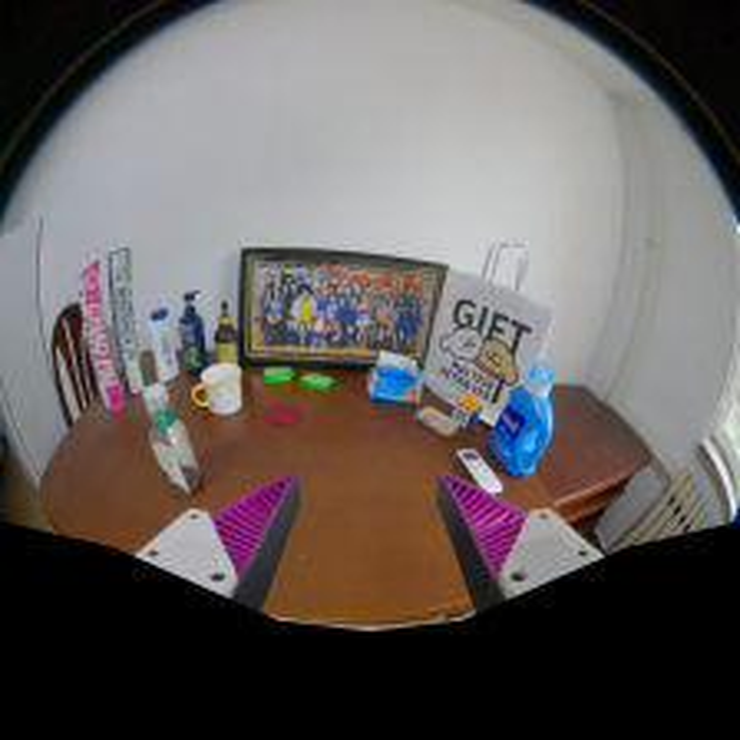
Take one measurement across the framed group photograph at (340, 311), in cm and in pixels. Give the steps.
Physical span ≈ 32.6 cm
Edge pixels: (337, 364), (345, 252)
Span in the image = √((345 - 337)² + (364 - 252)²) = 112 px
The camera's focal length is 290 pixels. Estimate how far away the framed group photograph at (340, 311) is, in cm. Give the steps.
Distance = focal length × physical span / span in the image = 290 × 32.6 / 112 = 84.4 cm
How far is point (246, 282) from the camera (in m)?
0.72
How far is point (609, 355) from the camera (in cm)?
103.9
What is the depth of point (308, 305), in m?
0.80
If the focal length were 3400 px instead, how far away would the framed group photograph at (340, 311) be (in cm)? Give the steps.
Distance = focal length × physical span / span in the image = 3400 × 32.6 / 112 = 989.6 cm
